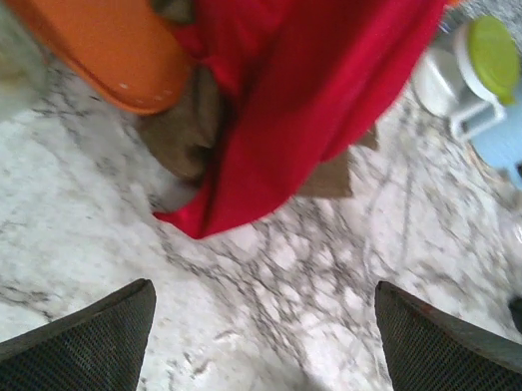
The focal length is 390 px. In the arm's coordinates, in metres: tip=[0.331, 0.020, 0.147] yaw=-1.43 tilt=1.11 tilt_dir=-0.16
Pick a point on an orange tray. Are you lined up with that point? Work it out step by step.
Orange tray: at (115, 42)
Spot straight below the gripper: (152, 294)
Gap right in the picture ≈ -0.037 m
Gap up in the picture ≈ 0.177 m
Picture right, in the arm's axes = (cos(yaw), sin(yaw)) = (cos(-1.43), sin(-1.43)) = (0.140, -0.990)
Picture up, in the arm's axes = (-sin(yaw), cos(yaw)) = (0.990, 0.140)
Move = gap right × picture right + gap up × picture up = -0.037 × (0.140, -0.990) + 0.177 × (0.990, 0.140) = (0.170, 0.061) m
Target = tip + move = (0.331, 0.020) + (0.170, 0.061) = (0.501, 0.081) m
Length of the move = √(0.170² + 0.061²) = 0.181 m
Lined up (within 0.02 m)? 0.181 ≥ 0.02, so no
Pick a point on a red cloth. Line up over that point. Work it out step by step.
Red cloth: at (308, 70)
Spot straight below the gripper: (152, 294)
Gap right in the picture ≈ 0.067 m
Gap up in the picture ≈ 0.139 m
Picture right, in the arm's axes = (cos(yaw), sin(yaw)) = (cos(-1.43), sin(-1.43)) = (0.140, -0.990)
Picture up, in the arm's axes = (-sin(yaw), cos(yaw)) = (0.990, 0.140)
Move = gap right × picture right + gap up × picture up = 0.067 × (0.140, -0.990) + 0.139 × (0.990, 0.140) = (0.147, -0.047) m
Target = tip + move = (0.331, 0.020) + (0.147, -0.047) = (0.478, -0.027) m
Length of the move = √(0.147² + (-0.047)²) = 0.154 m
Lined up to begin with (within 0.02 m)? 0.154 ≥ 0.02, so no
